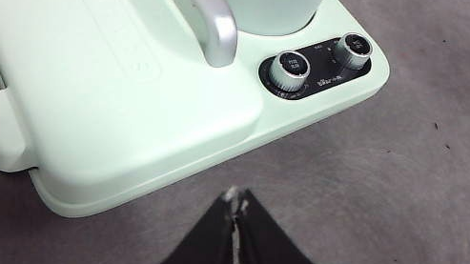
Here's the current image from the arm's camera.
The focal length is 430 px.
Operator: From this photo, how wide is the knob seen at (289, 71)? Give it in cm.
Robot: Looks like 3.2cm.
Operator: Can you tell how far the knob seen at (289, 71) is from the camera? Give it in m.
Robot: Close to 0.375m.
